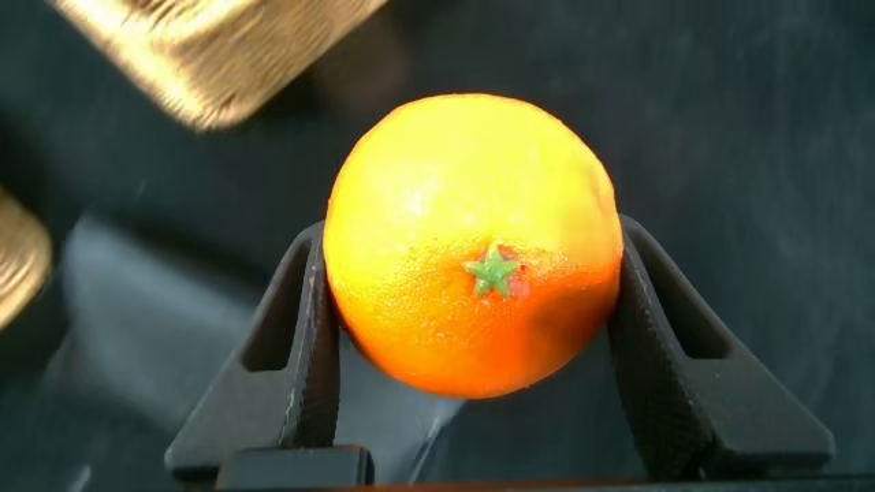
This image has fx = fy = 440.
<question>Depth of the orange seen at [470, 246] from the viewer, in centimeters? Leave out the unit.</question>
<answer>8.0</answer>
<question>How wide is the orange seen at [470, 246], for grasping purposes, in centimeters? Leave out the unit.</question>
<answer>6.4</answer>
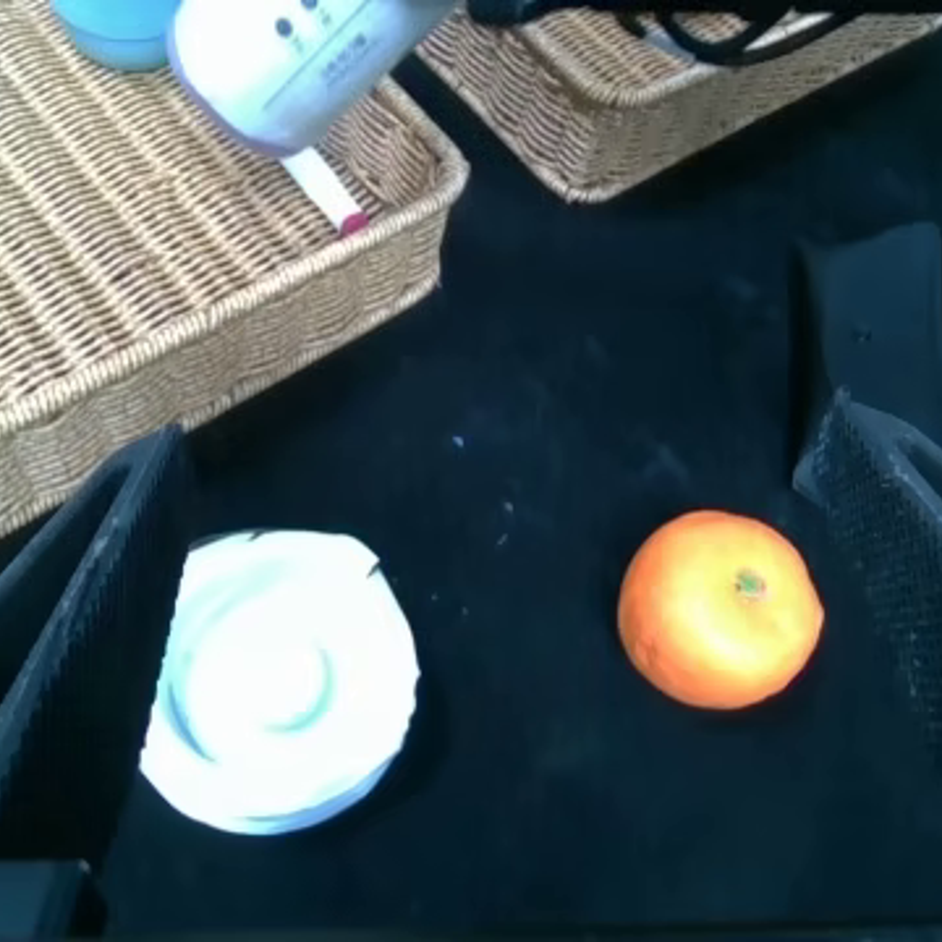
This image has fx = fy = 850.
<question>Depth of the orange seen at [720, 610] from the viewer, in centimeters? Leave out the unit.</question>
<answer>30.5</answer>
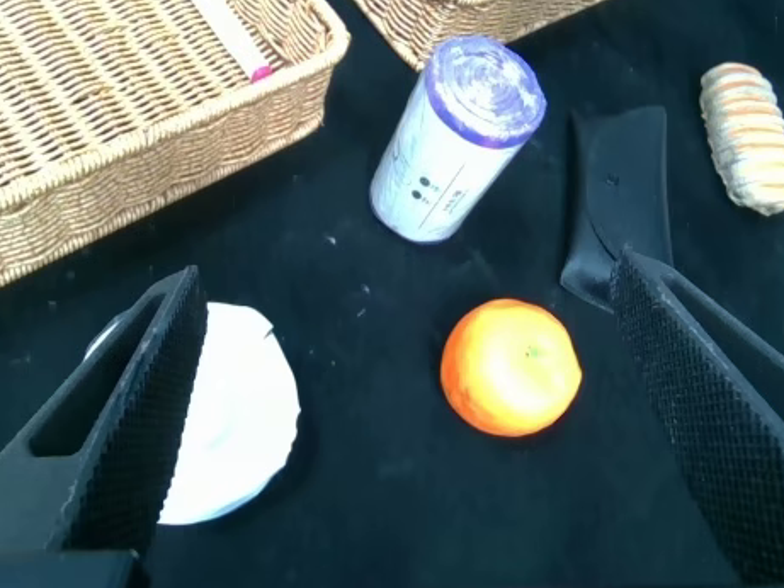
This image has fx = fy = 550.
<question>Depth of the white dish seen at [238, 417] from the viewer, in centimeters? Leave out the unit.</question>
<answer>25.5</answer>
